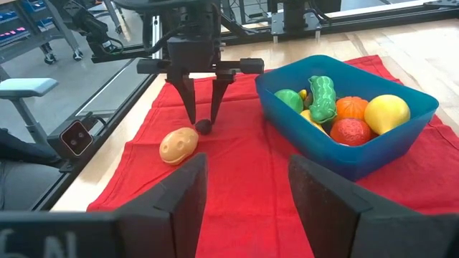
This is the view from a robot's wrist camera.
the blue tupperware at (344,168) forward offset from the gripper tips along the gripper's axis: 112mm
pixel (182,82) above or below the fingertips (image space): above
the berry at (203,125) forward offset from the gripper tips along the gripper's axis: 246mm
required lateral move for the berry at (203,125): left
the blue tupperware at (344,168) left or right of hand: right
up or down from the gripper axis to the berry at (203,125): down
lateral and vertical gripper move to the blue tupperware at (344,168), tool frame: right: 109mm, down: 67mm
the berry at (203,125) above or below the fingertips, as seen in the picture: above
